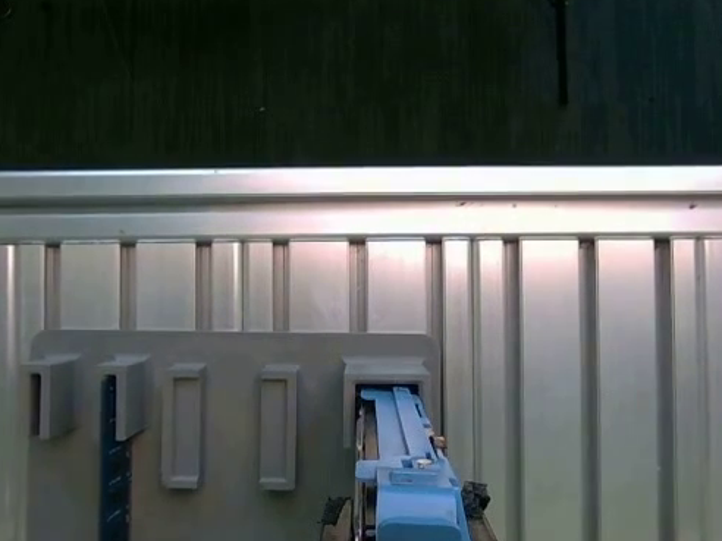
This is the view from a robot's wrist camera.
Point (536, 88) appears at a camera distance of 44.4in.
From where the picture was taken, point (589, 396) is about 11.7in away.
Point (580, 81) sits 44.6in from the camera.
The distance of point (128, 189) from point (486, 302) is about 7.6in.
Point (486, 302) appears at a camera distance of 11.7in.
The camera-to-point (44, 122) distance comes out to 44.3in.
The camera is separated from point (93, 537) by 11.3in.
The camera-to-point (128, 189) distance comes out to 11.8in.
